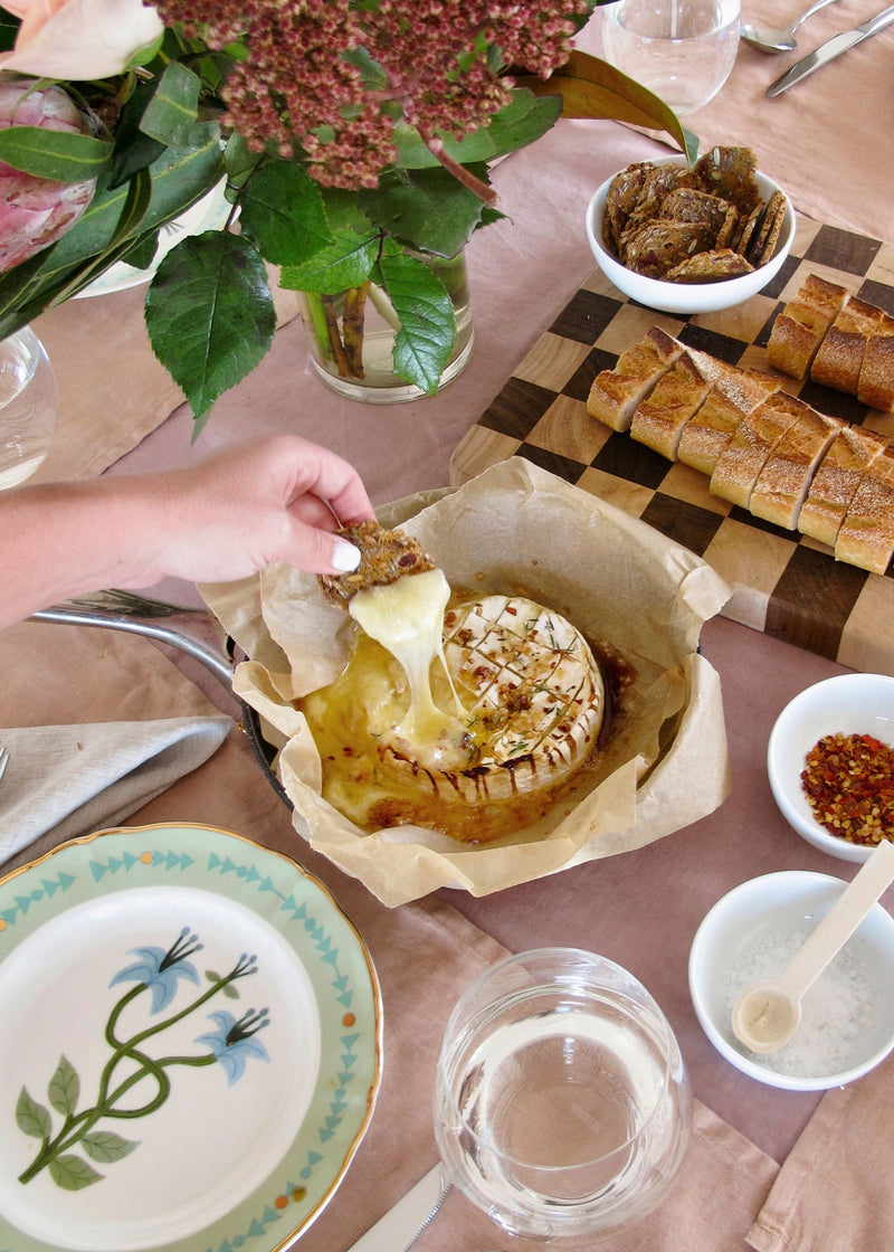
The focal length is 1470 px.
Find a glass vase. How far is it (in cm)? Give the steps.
Position in the image: (377, 335)
Endpoints: (311, 358), (469, 305)
Span in pixels = √((469 - 311)² + (358 - 305)²) = 167 px
Real span ≈ 9.3 cm
Depth = focal length · real span / span in pixels = 1470 · 9.3 / 167 = 81.9 cm
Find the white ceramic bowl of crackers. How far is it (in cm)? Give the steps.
Position in the image: (692, 230)
Endpoints: (589, 236), (793, 228)
Span in pixels = √((793 - 589)² + (236 - 228)²) = 204 px
Real span ≈ 11.8 cm
Depth = focal length · real span / span in pixels = 1470 · 11.8 / 204 = 85.0 cm
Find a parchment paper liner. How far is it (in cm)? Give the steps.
Position in the image: (559, 577)
Endpoints: (243, 698), (705, 660)
Span in pixels = √((705 - 243)² + (698 - 660)²) = 464 px
Real span ≈ 22.7 cm
Depth = focal length · real span / span in pixels = 1470 · 22.7 / 464 = 71.9 cm
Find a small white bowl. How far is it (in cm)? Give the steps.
Position in the image: (686, 290)
Endpoints: (596, 259), (781, 264)
Span in pixels = √((781 - 596)² + (264 - 259)²) = 185 px
Real span ≈ 10.6 cm
Depth = focal length · real span / span in pixels = 1470 · 10.6 / 185 = 84.2 cm
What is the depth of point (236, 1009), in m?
0.645
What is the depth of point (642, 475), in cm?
80.9
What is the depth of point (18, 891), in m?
0.663
